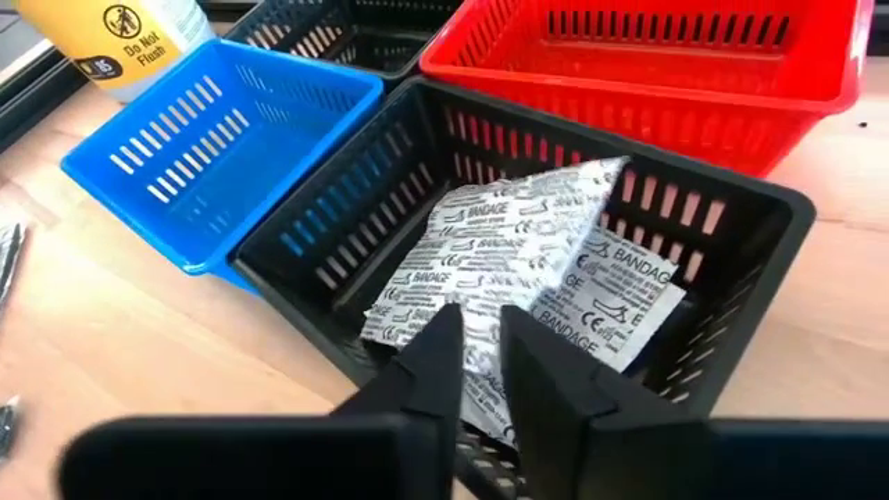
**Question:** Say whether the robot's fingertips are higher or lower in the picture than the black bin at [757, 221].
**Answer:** lower

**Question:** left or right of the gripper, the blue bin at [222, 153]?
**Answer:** left

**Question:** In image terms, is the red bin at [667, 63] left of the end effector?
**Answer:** no

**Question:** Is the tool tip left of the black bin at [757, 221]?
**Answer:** yes

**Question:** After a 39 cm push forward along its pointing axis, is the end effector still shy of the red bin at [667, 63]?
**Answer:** no

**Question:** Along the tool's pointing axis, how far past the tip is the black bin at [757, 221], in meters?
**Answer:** 0.026 m

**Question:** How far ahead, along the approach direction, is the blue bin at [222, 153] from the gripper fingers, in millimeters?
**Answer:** 195 mm

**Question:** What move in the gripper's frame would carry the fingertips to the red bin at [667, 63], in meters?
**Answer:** right 0.106 m; up 0.064 m; forward 0.155 m

